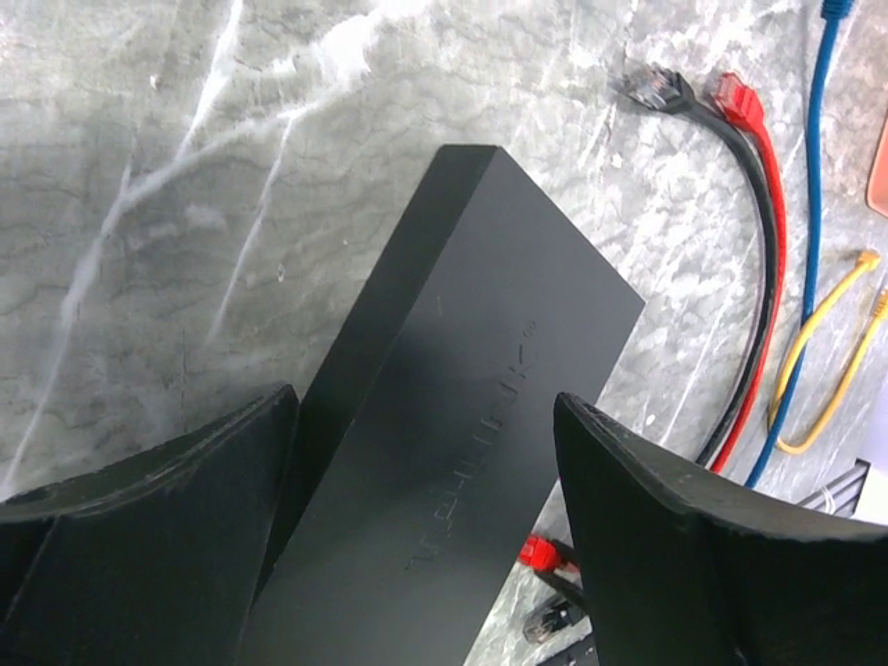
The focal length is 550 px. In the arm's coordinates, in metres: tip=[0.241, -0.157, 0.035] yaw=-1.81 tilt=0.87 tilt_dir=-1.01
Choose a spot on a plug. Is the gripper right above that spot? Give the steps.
Plug: at (738, 103)
Going straight down, the gripper lands at: (420, 401)
Offset right in the picture ≈ 0.183 m
Offset up in the picture ≈ 0.091 m
Picture right, in the arm's axes = (cos(yaw), sin(yaw)) = (cos(-1.81), sin(-1.81)) = (-0.237, -0.972)
Picture up, in the arm's axes = (-sin(yaw), cos(yaw)) = (0.972, -0.237)
Move = offset right × picture right + offset up × picture up = 0.183 × (-0.237, -0.972) + 0.091 × (0.972, -0.237) = (0.045, -0.199) m
Target = tip + move = (0.241, -0.157) + (0.045, -0.199) = (0.286, -0.356) m
Length of the move = √(0.045² + (-0.199)²) = 0.204 m
Lined up (within 0.02 m)? 0.204 ≥ 0.02, so no
